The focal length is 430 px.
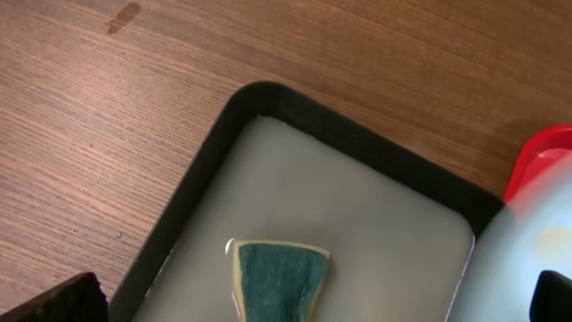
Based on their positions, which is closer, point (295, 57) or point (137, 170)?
point (137, 170)

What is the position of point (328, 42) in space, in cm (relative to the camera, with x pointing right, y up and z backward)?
(3.1, 8.6, -30.6)

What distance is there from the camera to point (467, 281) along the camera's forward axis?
266 millimetres

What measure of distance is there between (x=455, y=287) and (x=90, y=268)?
0.222 metres

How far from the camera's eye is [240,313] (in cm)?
25.6

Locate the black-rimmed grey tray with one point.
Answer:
(359, 189)

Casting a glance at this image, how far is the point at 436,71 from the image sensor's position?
0.307m

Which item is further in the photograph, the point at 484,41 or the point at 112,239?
the point at 484,41

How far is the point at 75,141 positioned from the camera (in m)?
0.276

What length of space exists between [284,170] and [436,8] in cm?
17.8

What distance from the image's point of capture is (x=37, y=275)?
0.842 feet

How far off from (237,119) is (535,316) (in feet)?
0.668

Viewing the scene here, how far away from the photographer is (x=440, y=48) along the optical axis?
0.313 metres

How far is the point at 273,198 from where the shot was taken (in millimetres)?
273

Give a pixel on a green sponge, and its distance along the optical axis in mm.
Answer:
(273, 308), 233 mm

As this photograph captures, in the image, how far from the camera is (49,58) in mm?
288

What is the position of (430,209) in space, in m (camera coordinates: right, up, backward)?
(0.096, -0.032, -0.279)

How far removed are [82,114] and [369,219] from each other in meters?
0.195
